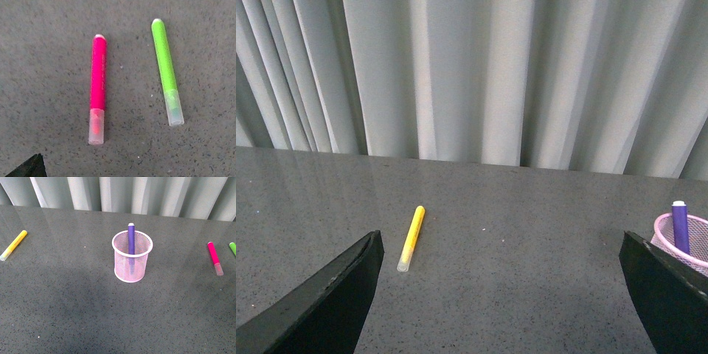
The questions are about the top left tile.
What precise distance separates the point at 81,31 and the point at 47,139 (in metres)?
0.144

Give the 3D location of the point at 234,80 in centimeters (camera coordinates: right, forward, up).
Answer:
(12.4, 30.3, 0.9)

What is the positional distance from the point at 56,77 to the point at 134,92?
0.320 ft

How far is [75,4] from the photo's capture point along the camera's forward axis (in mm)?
404

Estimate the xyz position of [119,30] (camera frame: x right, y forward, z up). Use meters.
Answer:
(0.002, 0.368, 0.072)

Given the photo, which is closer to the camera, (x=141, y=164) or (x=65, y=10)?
(x=141, y=164)

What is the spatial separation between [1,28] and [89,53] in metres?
0.141

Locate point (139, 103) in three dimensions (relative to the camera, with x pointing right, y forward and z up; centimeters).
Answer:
(2.4, 31.4, -1.6)

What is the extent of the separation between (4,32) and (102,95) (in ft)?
0.598

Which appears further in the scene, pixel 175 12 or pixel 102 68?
pixel 175 12

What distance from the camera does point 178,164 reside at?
275 millimetres

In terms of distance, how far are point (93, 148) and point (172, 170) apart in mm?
84

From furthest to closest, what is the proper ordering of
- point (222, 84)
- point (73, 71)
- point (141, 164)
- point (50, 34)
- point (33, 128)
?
point (50, 34) > point (73, 71) > point (33, 128) > point (222, 84) > point (141, 164)

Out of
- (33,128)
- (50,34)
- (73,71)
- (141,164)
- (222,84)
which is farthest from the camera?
(50,34)

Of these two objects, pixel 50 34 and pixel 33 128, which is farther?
pixel 50 34

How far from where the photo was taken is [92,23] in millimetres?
382

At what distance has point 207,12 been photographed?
13.90 inches

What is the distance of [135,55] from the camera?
1.129ft

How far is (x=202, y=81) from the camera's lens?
0.310 m

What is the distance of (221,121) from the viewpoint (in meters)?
0.285

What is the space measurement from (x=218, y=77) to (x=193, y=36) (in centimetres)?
6.3

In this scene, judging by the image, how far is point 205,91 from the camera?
0.304 meters

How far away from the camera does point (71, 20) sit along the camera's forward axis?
39.3 centimetres
